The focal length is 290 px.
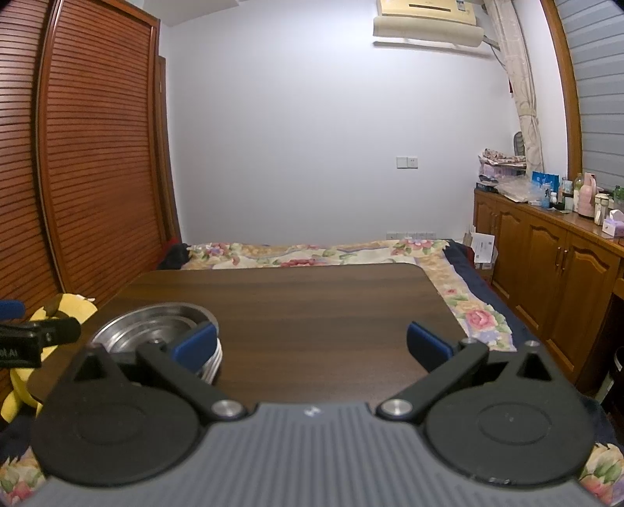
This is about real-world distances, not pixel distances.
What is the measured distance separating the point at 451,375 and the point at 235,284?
0.55 m

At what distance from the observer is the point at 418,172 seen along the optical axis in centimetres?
208.1

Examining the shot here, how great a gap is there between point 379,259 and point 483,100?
68.15 inches

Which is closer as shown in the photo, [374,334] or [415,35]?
[374,334]

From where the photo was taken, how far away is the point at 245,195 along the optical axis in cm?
228.7

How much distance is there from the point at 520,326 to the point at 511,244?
1009 mm

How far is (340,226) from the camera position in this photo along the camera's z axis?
229.2 cm

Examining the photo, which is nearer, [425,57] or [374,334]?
[374,334]

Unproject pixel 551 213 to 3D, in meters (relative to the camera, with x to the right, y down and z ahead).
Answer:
(1.270, -0.227, 1.139)

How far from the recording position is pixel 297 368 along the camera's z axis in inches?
13.24

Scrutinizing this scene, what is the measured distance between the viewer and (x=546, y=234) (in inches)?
45.17

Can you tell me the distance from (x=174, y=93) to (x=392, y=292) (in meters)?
2.54

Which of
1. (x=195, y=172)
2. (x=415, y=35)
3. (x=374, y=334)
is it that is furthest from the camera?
(x=195, y=172)

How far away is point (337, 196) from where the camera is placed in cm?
221.6

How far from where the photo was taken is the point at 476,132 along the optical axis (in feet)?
6.25

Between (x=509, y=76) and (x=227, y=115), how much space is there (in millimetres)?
2281

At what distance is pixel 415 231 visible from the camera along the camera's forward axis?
7.347 ft

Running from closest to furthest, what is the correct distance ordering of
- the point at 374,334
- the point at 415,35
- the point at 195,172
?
the point at 374,334 < the point at 415,35 < the point at 195,172

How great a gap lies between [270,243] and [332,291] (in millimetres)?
1921

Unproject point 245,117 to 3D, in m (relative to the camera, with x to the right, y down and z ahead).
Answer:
(-0.539, -1.103, 2.071)

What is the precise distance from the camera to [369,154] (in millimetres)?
2084

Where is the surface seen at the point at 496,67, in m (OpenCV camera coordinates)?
(1.538, -1.589, 1.665)
